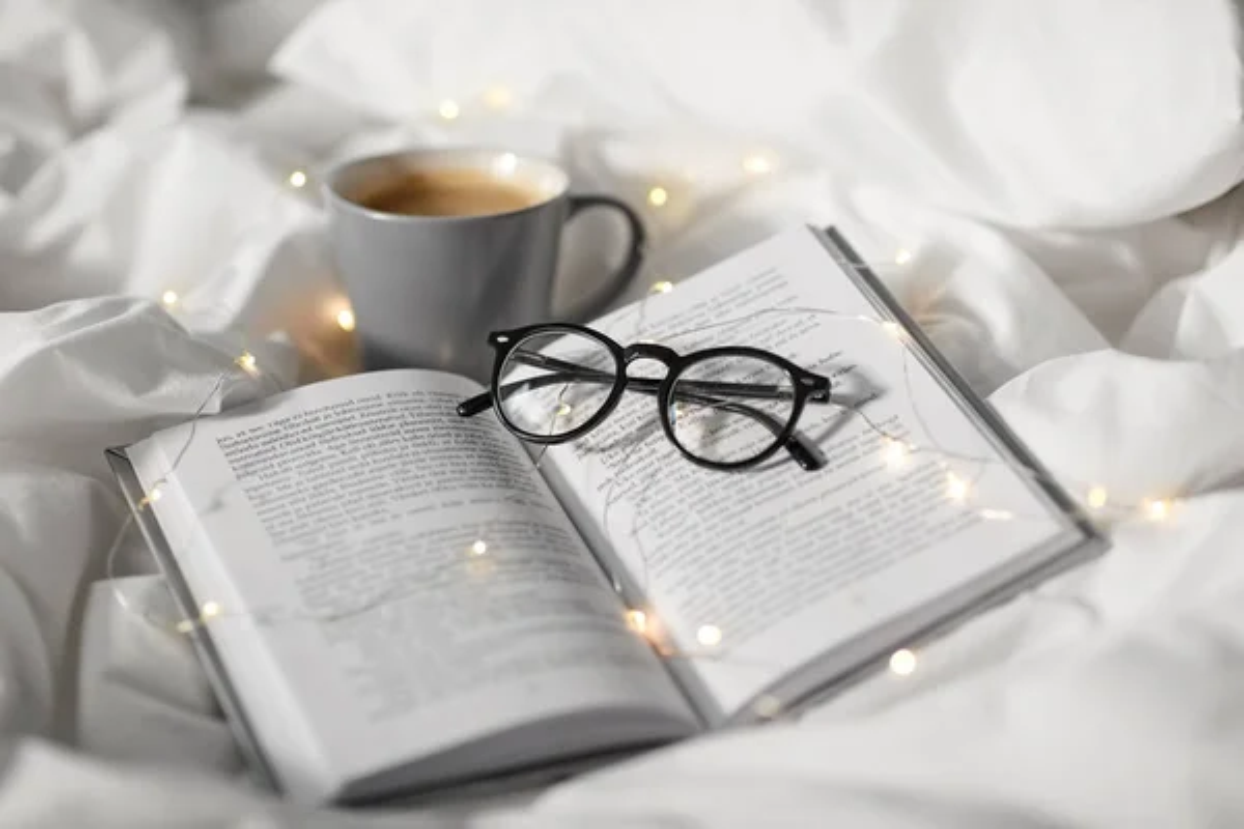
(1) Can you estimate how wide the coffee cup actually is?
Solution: About 13.4cm.
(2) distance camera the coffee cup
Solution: About 83.4cm.
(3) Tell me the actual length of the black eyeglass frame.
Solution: About 12.7cm.
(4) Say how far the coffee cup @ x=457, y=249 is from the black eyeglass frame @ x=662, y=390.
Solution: About 12.2cm.
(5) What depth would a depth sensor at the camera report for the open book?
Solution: About 75.5cm.
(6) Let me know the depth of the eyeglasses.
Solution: About 78.0cm.
